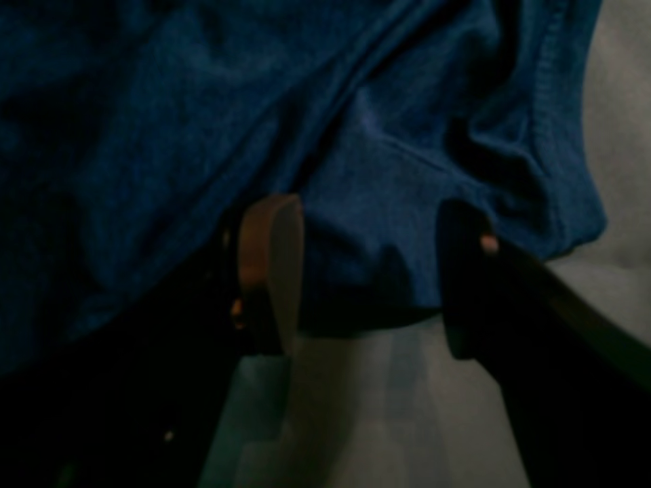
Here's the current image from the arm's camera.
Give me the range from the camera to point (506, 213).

4.8 in

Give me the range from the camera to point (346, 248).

4.6 in

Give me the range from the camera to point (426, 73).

5.0 in

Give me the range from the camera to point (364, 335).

5.4 in

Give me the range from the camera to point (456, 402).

5.3 in

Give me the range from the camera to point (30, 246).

4.7 in

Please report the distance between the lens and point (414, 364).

5.3 in

